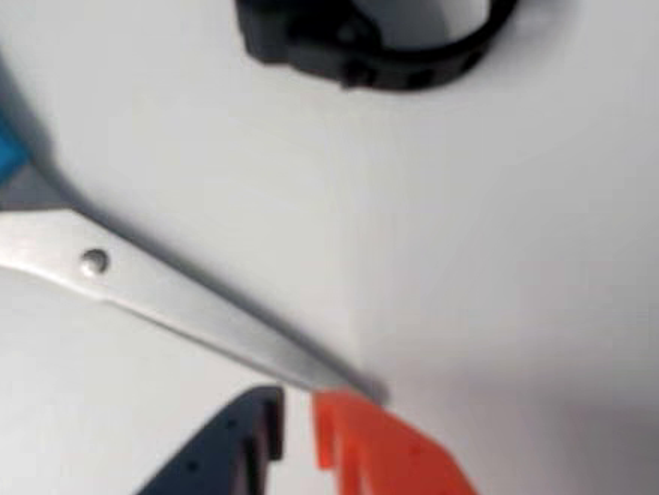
The camera is separated from the point at (36,74) by one hundred seventy-three millimetres.
Seen from the camera, the point at (613,11) lies at a depth of one hundred sixty-nine millimetres.
The estimated depth of the point at (288,474) from the camera is one hundred seventy millimetres.
The distance of the point at (376,374) from the point at (613,11) is about fifty-six millimetres.
